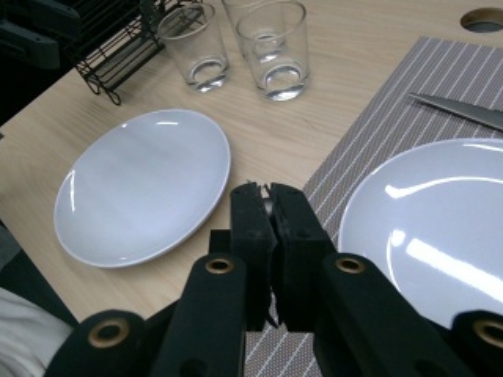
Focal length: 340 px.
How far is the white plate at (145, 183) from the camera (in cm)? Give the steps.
Actual size ≈ 19.8 cm
Edges: (65, 246), (221, 129)
Apparent size = sqrt((221 - 65)^2 + (246 - 129)^2) = 195 px
Distance = focal length * actual size / apparent size = 340 * 19.8 / 195 = 34.5 cm
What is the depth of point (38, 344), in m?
0.345
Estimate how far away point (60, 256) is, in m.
0.361
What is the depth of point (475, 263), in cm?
23.9
